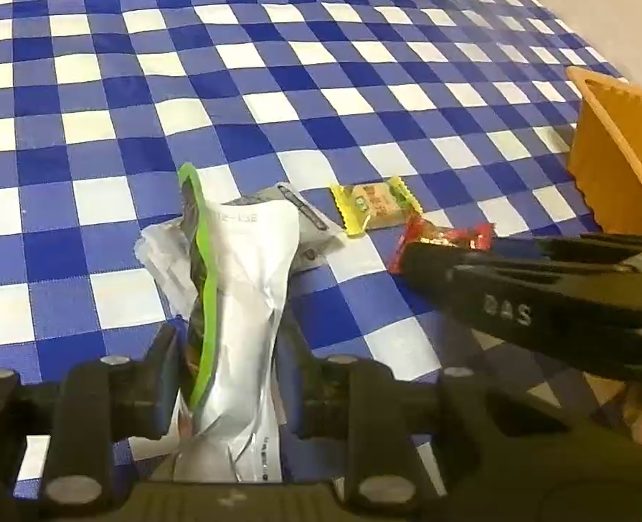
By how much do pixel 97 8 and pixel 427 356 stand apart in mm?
319

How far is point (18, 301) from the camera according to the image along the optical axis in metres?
0.194

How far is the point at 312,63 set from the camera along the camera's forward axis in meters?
0.353

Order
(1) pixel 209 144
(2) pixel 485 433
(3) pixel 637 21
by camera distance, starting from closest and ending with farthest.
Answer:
1. (2) pixel 485 433
2. (1) pixel 209 144
3. (3) pixel 637 21

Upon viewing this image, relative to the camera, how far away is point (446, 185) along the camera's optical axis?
0.314 m

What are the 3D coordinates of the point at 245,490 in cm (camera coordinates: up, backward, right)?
(-2.9, -6.3, -0.9)

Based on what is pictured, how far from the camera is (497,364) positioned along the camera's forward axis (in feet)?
0.812

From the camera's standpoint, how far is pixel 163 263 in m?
0.212

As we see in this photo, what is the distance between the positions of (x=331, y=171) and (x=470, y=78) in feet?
0.614

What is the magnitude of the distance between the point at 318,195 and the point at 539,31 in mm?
407

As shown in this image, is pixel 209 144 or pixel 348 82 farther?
pixel 348 82

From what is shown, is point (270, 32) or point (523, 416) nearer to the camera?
point (523, 416)

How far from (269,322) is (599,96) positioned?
31.1 centimetres

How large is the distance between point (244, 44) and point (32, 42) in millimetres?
146

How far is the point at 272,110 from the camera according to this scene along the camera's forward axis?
31.1 cm

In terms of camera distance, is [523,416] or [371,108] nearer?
[523,416]

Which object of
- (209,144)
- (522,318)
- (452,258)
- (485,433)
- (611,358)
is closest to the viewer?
(485,433)

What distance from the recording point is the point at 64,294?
204mm

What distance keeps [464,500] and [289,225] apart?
12.6 cm

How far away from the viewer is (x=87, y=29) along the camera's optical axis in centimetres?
31.3

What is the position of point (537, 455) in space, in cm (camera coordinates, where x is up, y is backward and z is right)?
(-2.8, -6.9, 3.2)

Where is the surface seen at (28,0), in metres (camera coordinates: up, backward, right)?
(0.191, -0.316, -0.211)

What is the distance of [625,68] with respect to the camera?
1.704 feet
